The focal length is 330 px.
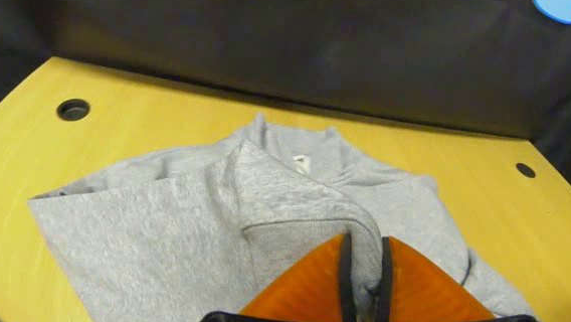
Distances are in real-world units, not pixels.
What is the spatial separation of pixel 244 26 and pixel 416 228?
1.200 feet

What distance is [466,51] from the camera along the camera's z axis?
436 millimetres

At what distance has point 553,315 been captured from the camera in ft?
0.85

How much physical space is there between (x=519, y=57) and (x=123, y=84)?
68.8 centimetres

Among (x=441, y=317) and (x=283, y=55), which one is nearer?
(x=441, y=317)

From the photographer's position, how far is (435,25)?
0.40m

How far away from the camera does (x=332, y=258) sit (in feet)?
0.40

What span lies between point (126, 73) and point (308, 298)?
50.0 centimetres

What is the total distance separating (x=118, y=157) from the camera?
1.157 ft

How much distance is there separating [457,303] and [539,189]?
22.97 inches

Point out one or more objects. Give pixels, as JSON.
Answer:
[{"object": "grey garment", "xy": [172, 237]}]

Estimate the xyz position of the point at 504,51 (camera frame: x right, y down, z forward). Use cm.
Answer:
(37.8, -21.1, 43.6)

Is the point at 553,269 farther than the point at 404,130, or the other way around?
the point at 404,130

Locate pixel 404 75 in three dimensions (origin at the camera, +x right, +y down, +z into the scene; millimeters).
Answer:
(188, -153, 469)

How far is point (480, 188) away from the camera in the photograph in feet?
1.50

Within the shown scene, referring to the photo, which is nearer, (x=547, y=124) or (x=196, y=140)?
(x=196, y=140)

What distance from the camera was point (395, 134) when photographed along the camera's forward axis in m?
0.53

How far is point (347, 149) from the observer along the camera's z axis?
444mm
